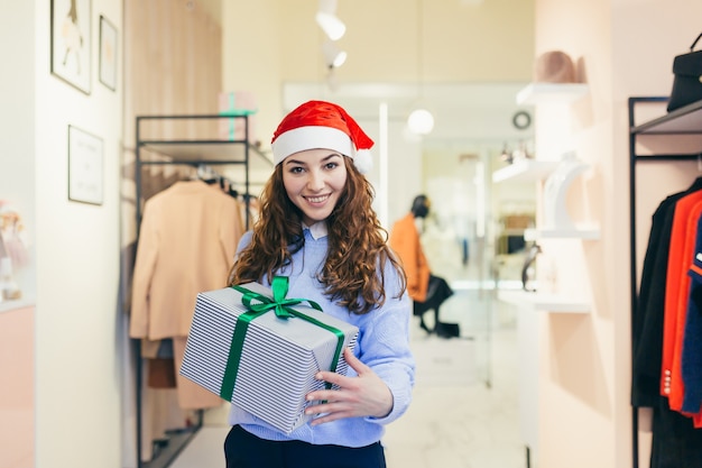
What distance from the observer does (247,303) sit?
1.04m

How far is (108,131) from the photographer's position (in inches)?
110

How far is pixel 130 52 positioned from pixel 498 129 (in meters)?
4.78

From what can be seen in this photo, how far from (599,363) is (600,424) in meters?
0.23

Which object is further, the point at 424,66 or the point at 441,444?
the point at 424,66

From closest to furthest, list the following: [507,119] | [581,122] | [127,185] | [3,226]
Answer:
[3,226], [581,122], [127,185], [507,119]

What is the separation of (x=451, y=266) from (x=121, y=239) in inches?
186

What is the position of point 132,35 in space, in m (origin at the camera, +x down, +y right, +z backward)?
(-1.03, -1.13, -3.12)

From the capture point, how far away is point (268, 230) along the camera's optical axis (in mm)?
1312

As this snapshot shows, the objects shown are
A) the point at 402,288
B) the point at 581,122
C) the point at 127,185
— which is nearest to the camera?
the point at 402,288

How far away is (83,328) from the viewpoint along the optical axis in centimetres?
252

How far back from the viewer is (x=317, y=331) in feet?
3.31

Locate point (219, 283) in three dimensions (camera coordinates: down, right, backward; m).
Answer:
(0.25, -0.66, -3.04)

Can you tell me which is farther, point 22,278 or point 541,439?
point 541,439

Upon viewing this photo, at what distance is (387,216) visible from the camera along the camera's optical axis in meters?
6.25

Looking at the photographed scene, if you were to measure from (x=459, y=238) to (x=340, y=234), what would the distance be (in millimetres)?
5914

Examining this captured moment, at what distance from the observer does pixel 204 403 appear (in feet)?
9.64

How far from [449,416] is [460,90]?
294 cm

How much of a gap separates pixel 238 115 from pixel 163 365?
136 cm

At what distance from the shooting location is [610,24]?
2203mm

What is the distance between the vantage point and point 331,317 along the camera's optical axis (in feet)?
3.61

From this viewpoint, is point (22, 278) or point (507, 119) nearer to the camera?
point (22, 278)

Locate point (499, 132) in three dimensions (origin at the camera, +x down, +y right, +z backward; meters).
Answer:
(-1.16, 1.71, -6.95)
